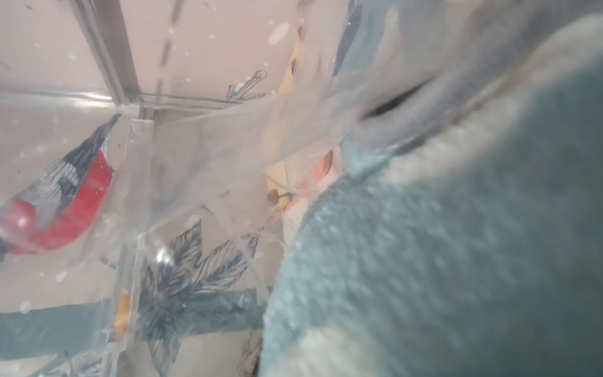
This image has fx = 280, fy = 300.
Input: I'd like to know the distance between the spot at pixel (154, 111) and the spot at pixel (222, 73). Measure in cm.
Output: around 22 centimeters
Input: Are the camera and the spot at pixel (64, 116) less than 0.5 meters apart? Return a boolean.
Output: false
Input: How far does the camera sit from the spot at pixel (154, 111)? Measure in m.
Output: around 0.73 meters
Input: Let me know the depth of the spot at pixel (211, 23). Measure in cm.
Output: around 57 centimeters
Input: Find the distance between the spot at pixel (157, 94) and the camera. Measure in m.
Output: around 0.73 meters
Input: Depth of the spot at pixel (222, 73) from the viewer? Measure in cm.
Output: around 70 centimeters
